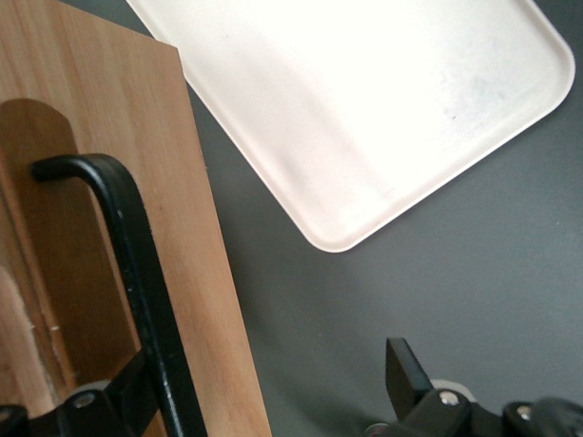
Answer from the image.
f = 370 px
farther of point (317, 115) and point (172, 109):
Point (317, 115)
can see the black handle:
Yes
